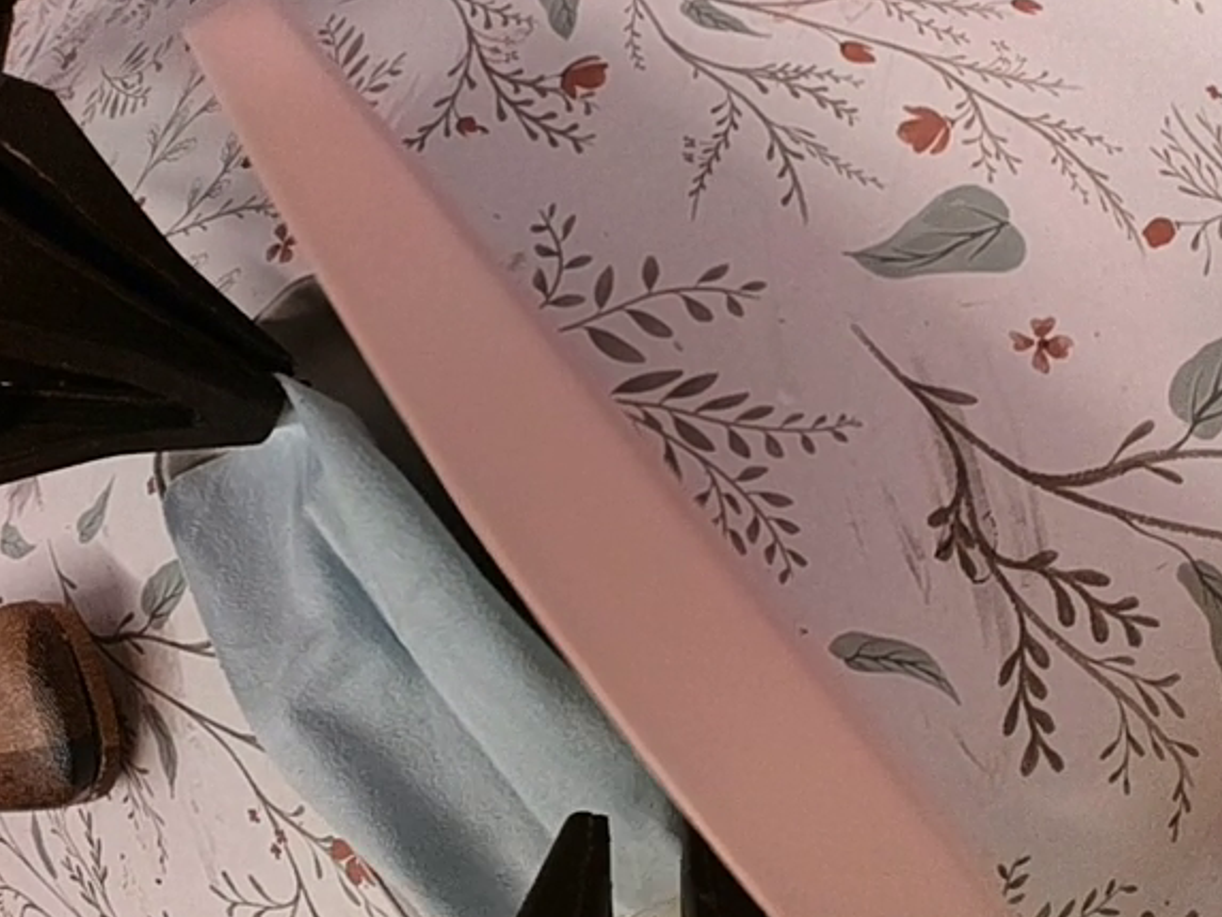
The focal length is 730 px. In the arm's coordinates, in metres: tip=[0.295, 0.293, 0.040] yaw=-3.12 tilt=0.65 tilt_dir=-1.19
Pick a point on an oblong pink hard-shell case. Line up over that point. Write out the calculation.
Oblong pink hard-shell case: at (585, 472)
Spot straight below the gripper: (644, 839)
Offset right in the picture ~ 0.006 m (measured parallel to the ground, though from here the point appears left of the landing spot)
Offset up in the picture ~ 0.046 m
Picture right, in the arm's axes = (cos(yaw), sin(yaw)) = (cos(-3.12), sin(-3.12)) = (-1.000, -0.022)
Picture up, in the arm's axes = (-sin(yaw), cos(yaw)) = (0.022, -1.000)
Move = offset right * picture right + offset up * picture up = 0.006 * (-1.000, -0.022) + 0.046 * (0.022, -1.000) = (-0.005, -0.046) m
Target = tip + move = (0.295, 0.293) + (-0.005, -0.046) = (0.290, 0.247) m
Length of the move = sqrt((-0.005)**2 + (-0.046)**2) = 0.046 m
Lined up before the move (within 0.02 m)? 0.046 >= 0.02, so no
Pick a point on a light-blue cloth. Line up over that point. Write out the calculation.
Light-blue cloth: at (406, 700)
Spot straight below the gripper: (644, 839)
Offset right in the picture ~ -0.050 m
Offset up in the picture ~ 0.015 m
Picture right, in the arm's axes = (cos(yaw), sin(yaw)) = (cos(-3.12), sin(-3.12)) = (-1.000, -0.022)
Picture up, in the arm's axes = (-sin(yaw), cos(yaw)) = (0.022, -1.000)
Move = offset right * picture right + offset up * picture up = -0.050 * (-1.000, -0.022) + 0.015 * (0.022, -1.000) = (0.050, -0.014) m
Target = tip + move = (0.295, 0.293) + (0.050, -0.014) = (0.345, 0.279) m
Length of the move = sqrt(0.050**2 + (-0.014)**2) = 0.052 m
Lined up before the move (within 0.02 m)? 0.052 >= 0.02, so no
